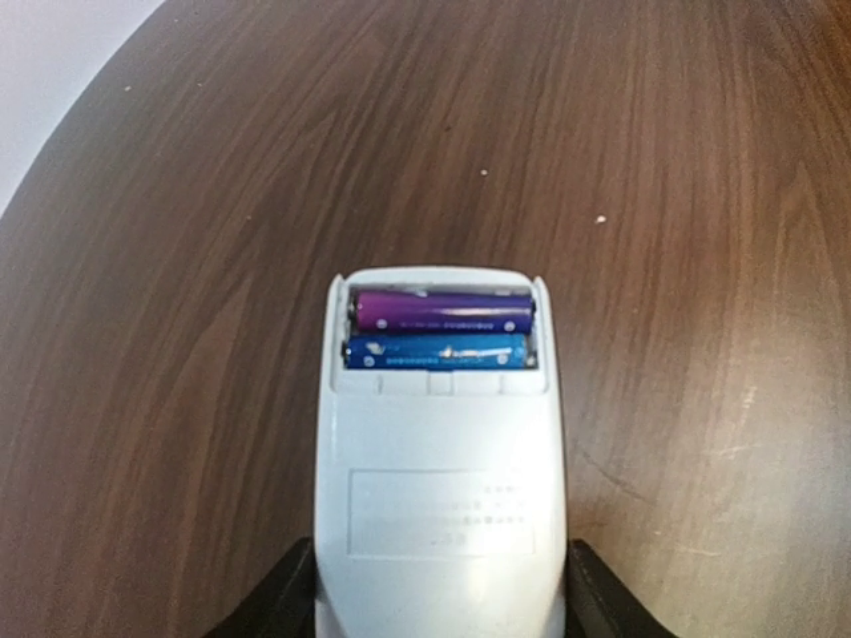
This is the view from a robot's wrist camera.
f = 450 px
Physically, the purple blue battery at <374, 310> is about 4 cm in length.
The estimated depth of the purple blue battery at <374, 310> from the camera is 10 cm.
